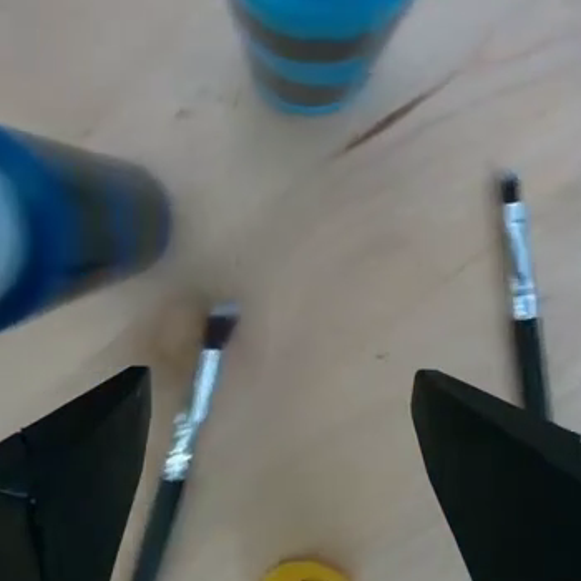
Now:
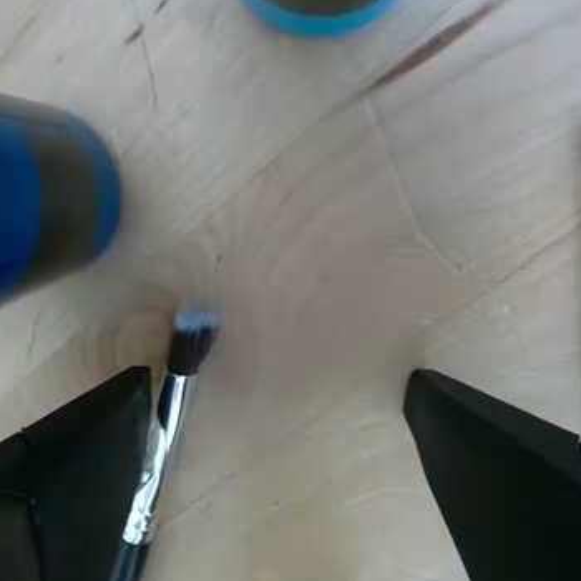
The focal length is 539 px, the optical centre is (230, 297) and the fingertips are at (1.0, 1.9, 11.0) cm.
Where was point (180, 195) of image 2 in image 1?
[212, 219]
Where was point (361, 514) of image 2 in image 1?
[351, 459]
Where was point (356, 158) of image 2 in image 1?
[337, 196]
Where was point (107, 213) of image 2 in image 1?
[161, 232]
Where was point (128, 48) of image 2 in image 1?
[179, 122]
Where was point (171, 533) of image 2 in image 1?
[203, 477]
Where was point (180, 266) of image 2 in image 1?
[211, 270]
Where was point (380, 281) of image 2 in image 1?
[358, 281]
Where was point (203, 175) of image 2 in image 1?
[228, 205]
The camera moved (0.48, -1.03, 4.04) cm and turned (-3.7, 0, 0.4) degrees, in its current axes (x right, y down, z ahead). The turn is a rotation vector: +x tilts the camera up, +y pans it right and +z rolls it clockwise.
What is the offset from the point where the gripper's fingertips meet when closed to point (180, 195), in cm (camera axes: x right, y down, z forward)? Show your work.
Same point in image 1: (212, 219)
Lens distortion: small
With the camera's turn undone = (212, 219) rotated by (3.7, 0, -0.4) degrees = (211, 183)
Shift in x = 211 − 180 = 31 px
Pixels from centre = 211 − 230 = -19 px
Depth = (focal length × move right − pixels from centre × move ahead) / shift = (539 × 0.48 − (-19) × 4.04) / 31 = (258.72 − (-76.76)) / 31 = 335.48 / 31 = 10.8 cm
Right of the camera = (x − centre x) × depth / focal length = (180 − 230) × 10.8 / 539 = -1.0 cm
Down from the camera = (y − centre y) × depth / focal length = (195 − 297) × 10.8 / 539 = -2.0 cm
From the fingertips = (right, down, depth) − fingertips = (-1.0, -2.0, 10.8) − (1.0, 1.9, 11.0) = (-2.0, -3.9, -0.2) cm
Between the fingers? no
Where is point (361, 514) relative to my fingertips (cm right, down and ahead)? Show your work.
Same point in image 1: (351, 459)
Lens distortion: small
With the camera's turn undone = (351, 459) rotated by (3.7, 0, -0.4) degrees = (350, 421)
Shift in y = 421 − 514 = -93 px
Pixels from centre = 421 − 297 = 124 px
Depth = (focal length × move down − pixels from centre × move ahead) / shift = (539 × (-1.03) − 124 × 4.04) / (-93) = (-555.17 − 500.96) / (-93) = -1056.13 / (-93) = 11.4 cm
Right of the camera = (x − centre x) × depth / focal length = (361 − 230) × 11.4 / 539 = 2.8 cm
Down from the camera = (y − centre y) × depth / focal length = (514 − 297) × 11.4 / 539 = 4.6 cm
From the fingertips = (right, down, depth) − fingertips = (2.8, 4.6, 11.4) − (1.0, 1.9, 11.0) = (1.8, 2.7, 0.4) cm
Between the fingers? no
